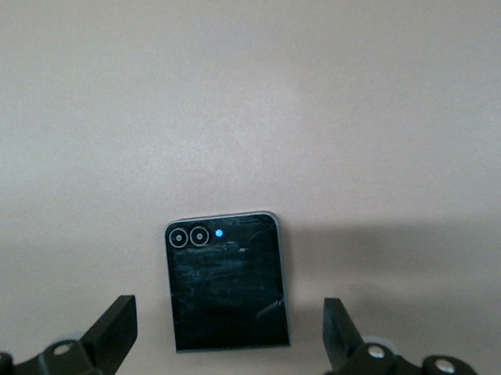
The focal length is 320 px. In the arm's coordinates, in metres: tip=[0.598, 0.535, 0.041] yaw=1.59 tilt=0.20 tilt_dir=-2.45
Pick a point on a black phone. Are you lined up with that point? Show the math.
Black phone: pixel (226, 282)
Where the gripper would land: (242, 288)
Offset right in the image ≈ -0.010 m
Offset up in the image ≈ 0.003 m
Image right, in the arm's axes = (cos(yaw), sin(yaw)) = (cos(1.59), sin(1.59)) = (-0.019, 1.000)
Image up, in the arm's axes = (-sin(yaw), cos(yaw)) = (-1.000, -0.019)
Move = offset right × image right + offset up × image up = -0.010 × (-0.019, 1.000) + 0.003 × (-1.000, -0.019) = (-0.003, -0.010) m
Target = tip + move = (0.598, 0.535) + (-0.003, -0.010) = (0.595, 0.525) m
Length of the move = √((-0.003)² + (-0.010)²) = 0.010 m
Lined up (within 0.02 m)? 0.010 < 0.02, so yes
